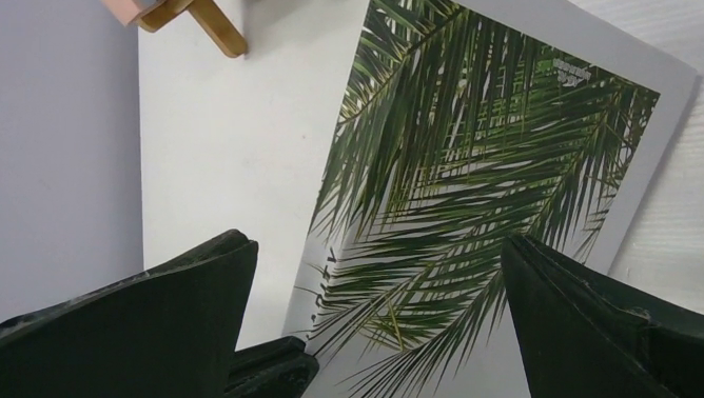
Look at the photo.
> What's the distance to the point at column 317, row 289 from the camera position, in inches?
Looks like 7.6 inches.
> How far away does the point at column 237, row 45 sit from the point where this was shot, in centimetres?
About 52.7 centimetres from the camera.
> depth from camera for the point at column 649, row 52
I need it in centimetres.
20.5 centimetres.
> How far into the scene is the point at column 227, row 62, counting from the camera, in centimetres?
56.7 centimetres.
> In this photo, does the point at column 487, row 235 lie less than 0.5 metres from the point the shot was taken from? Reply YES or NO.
YES
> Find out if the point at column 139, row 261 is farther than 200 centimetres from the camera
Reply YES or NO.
NO
